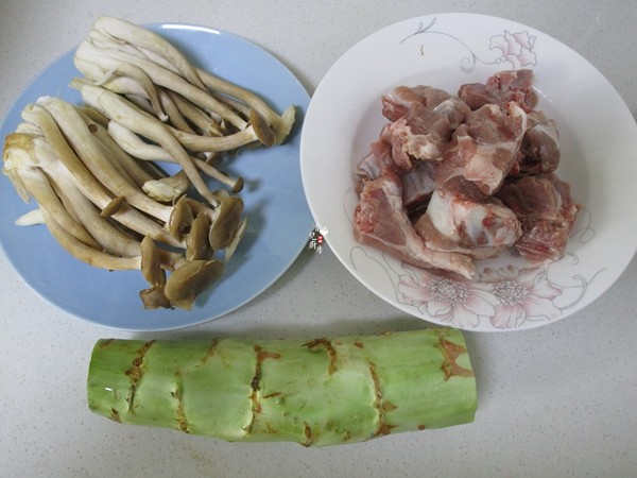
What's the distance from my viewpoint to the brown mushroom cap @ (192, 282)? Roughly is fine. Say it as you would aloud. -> Forty-two centimetres.
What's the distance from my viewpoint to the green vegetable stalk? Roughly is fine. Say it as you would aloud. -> Forty-one centimetres.
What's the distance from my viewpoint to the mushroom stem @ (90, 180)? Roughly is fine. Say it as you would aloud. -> Forty-six centimetres.
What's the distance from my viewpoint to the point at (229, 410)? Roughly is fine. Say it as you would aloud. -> Forty-one centimetres.
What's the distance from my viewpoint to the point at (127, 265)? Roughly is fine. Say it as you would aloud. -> Forty-five centimetres.
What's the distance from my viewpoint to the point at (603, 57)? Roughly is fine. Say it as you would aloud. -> Fifty-three centimetres.
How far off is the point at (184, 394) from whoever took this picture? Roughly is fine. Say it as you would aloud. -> Forty-one centimetres.
